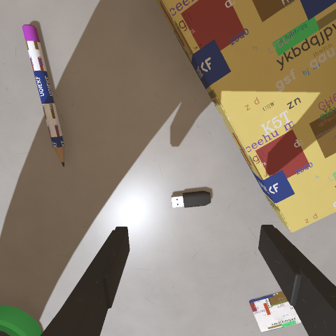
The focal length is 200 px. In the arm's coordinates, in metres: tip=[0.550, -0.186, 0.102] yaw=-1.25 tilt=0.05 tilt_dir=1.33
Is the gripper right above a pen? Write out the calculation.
Pen: pixel (44, 89)
Where the gripper would land: (190, 187)
Gap right in the image ≈ -0.128 m
Gap up in the image ≈ 0.095 m
Image right, in the arm's axes = (cos(yaw), sin(yaw)) = (cos(-1.25), sin(-1.25)) = (0.315, -0.949)
Image up, in the arm's axes = (-sin(yaw), cos(yaw)) = (0.949, 0.315)
Move = gap right * image right + gap up * image up = -0.128 * (0.315, -0.949) + 0.095 * (0.949, 0.315) = (0.050, 0.151) m
Goal = tip + move = (0.550, -0.186) + (0.050, 0.151) = (0.600, -0.035) m
Length of the move = sqrt(0.050^2 + 0.151^2) = 0.159 m
Lined up (within 0.02 m)? 0.159 >= 0.02, so no
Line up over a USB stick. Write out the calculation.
USB stick: pixel (191, 199)
Where the gripper would land: (190, 187)
Gap right in the image ≈ 0.001 m
Gap up in the image ≈ -0.010 m
Image right, in the arm's axes = (cos(yaw), sin(yaw)) = (cos(-1.25), sin(-1.25)) = (0.315, -0.949)
Image up, in the arm's axes = (-sin(yaw), cos(yaw)) = (0.949, 0.315)
Move = gap right * image right + gap up * image up = 0.001 * (0.315, -0.949) + (-0.010) * (0.949, 0.315) = (-0.009, -0.004) m
Goal = tip + move = (0.550, -0.186) + (-0.009, -0.004) = (0.541, -0.190) m
Length of the move = sqrt((-0.009)^2 + (-0.004)^2) = 0.010 m
Lined up already (within 0.02 m)? 0.010 < 0.02, so yes
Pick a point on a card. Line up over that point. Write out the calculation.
Card: pixel (274, 312)
Where the gripper would land: (190, 187)
Gap right in the image ≈ 0.102 m
Gap up in the image ≈ -0.161 m
Image right, in the arm's axes = (cos(yaw), sin(yaw)) = (cos(-1.25), sin(-1.25)) = (0.315, -0.949)
Image up, in the arm's axes = (-sin(yaw), cos(yaw)) = (0.949, 0.315)
Move = gap right * image right + gap up * image up = 0.102 * (0.315, -0.949) + (-0.161) * (0.949, 0.315) = (-0.121, -0.148) m
Goal = tip + move = (0.550, -0.186) + (-0.121, -0.148) = (0.429, -0.334) m
Length of the move = sqrt((-0.121)^2 + (-0.148)^2) = 0.191 m
Lined up already (within 0.02 m)? 0.191 >= 0.02, so no
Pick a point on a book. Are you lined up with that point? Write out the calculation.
Book: pixel (299, 95)
Where the gripper would land: (190, 187)
Gap right in the image ≈ 0.081 m
Gap up in the image ≈ 0.086 m
Image right, in the arm's axes = (cos(yaw), sin(yaw)) = (cos(-1.25), sin(-1.25)) = (0.315, -0.949)
Image up, in the arm's axes = (-sin(yaw), cos(yaw)) = (0.949, 0.315)
Move = gap right * image right + gap up * image up = 0.081 * (0.315, -0.949) + 0.086 * (0.949, 0.315) = (0.107, -0.050) m
Goal = tip + move = (0.550, -0.186) + (0.107, -0.050) = (0.657, -0.236) m
Length of the move = sqrt(0.107^2 + (-0.050)^2) = 0.118 m
Lined up (within 0.02 m)? 0.118 >= 0.02, so no
